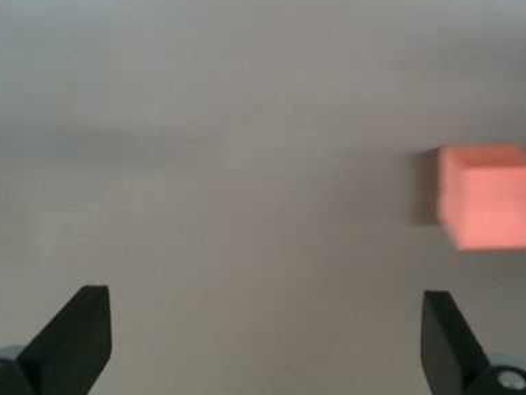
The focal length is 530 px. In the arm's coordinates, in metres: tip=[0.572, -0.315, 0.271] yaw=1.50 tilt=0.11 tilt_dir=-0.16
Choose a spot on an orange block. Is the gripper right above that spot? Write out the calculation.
Orange block: at (491, 198)
Where the gripper would land: (290, 131)
Offset right in the picture: about 0.147 m
Offset up in the picture: about -0.039 m
Picture right, in the arm's axes = (cos(yaw), sin(yaw)) = (cos(1.50), sin(1.50)) = (0.071, 0.997)
Picture up, in the arm's axes = (-sin(yaw), cos(yaw)) = (-0.997, 0.071)
Move = offset right * picture right + offset up * picture up = 0.147 * (0.071, 0.997) + (-0.039) * (-0.997, 0.071) = (0.049, 0.144) m
Goal = tip + move = (0.572, -0.315) + (0.049, 0.144) = (0.621, -0.171) m
Distance to move = sqrt(0.049^2 + 0.144^2) = 0.152 m
Lined up (within 0.02 m)? 0.152 >= 0.02, so no
